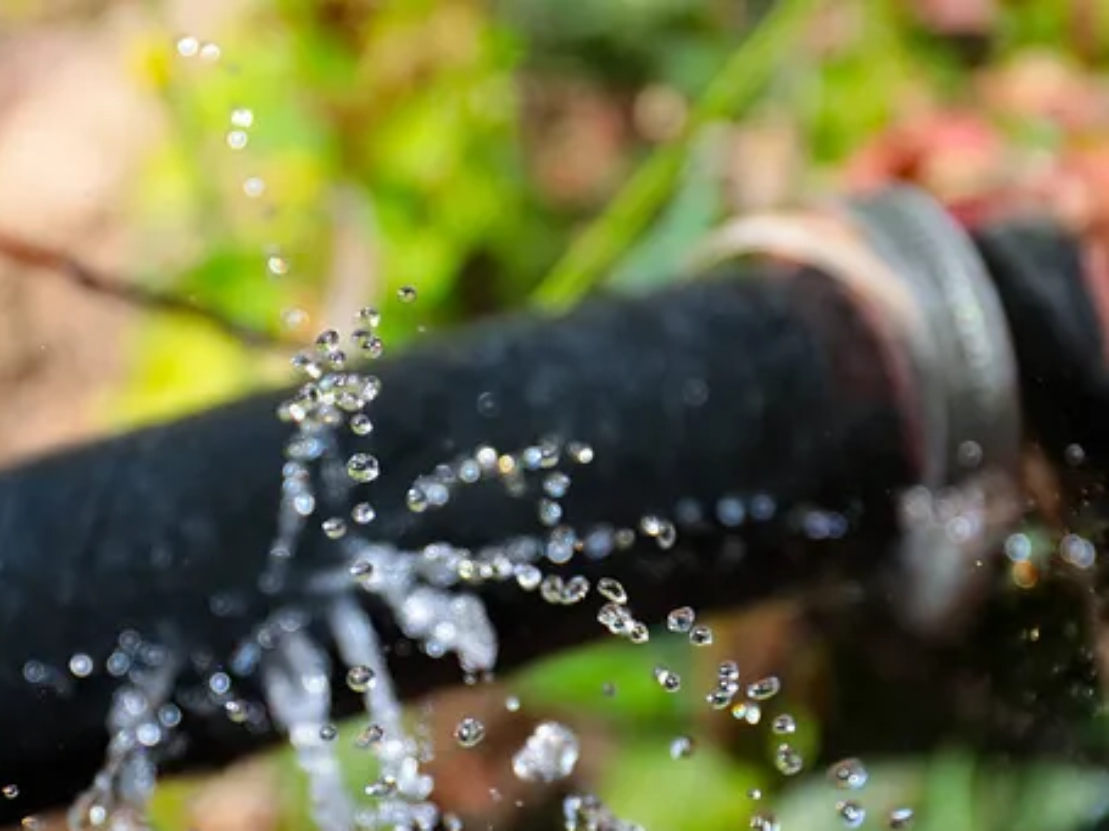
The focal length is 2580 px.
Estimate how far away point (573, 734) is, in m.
0.202
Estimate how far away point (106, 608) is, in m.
0.155
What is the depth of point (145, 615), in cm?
15.6
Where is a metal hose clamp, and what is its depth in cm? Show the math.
Location: (932, 376)
Edge pixels: (864, 201), (981, 590)
Size in pixels = sqrt((981 - 864)**2 + (590 - 201)**2) = 406 px
True size ~ 2.7 cm
Depth = focal length * true size / size in pixels = 2580 * 2.7 / 406 = 17.2 cm
